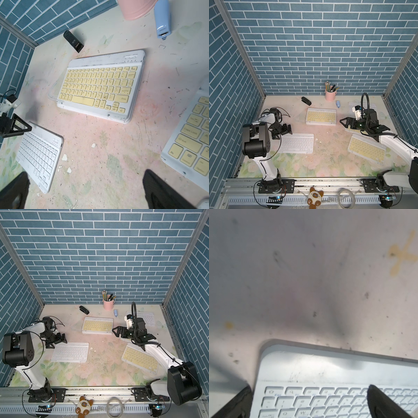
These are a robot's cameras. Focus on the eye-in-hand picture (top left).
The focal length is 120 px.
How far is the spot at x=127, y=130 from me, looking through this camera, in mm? Around 257 millimetres.
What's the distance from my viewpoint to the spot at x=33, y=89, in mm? Around 522 millimetres.
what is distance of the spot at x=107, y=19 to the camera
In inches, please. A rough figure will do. Around 16 inches.
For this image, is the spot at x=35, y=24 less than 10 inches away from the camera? No.
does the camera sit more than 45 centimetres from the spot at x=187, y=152 No.
